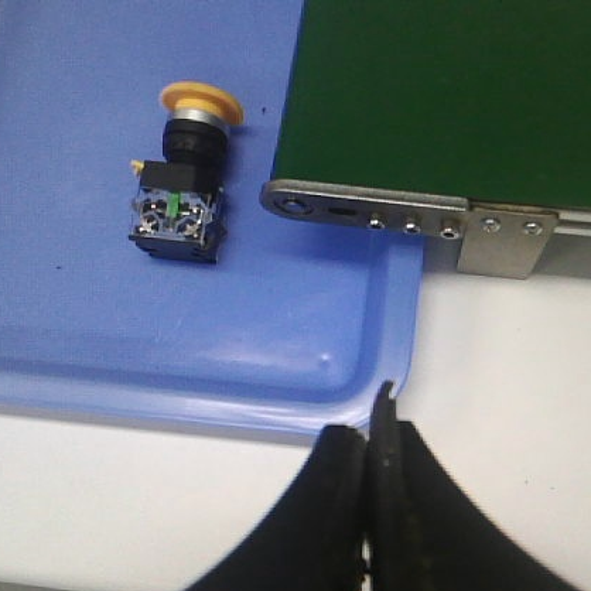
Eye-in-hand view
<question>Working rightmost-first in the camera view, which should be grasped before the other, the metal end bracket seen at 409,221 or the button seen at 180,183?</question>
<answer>The metal end bracket.</answer>
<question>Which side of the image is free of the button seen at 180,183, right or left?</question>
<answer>Right.</answer>
